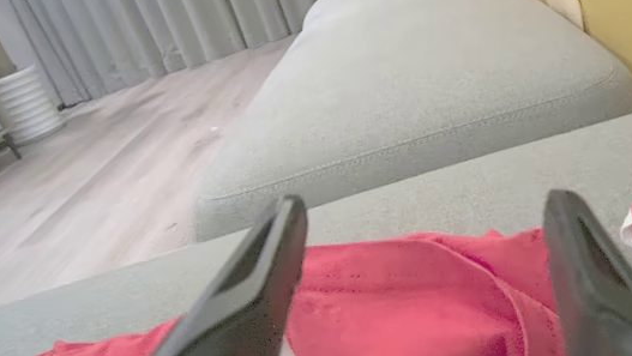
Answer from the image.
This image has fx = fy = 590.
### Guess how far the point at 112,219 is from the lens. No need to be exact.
Roughly 1.84 m.

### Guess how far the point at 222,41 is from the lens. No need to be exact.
Roughly 3.92 m.

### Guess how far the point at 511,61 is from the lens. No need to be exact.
Roughly 0.69 m.

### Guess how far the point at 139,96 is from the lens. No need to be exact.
Roughly 3.60 m.

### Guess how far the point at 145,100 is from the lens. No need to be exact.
Roughly 3.47 m.

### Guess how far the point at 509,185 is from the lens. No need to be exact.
Roughly 0.38 m.

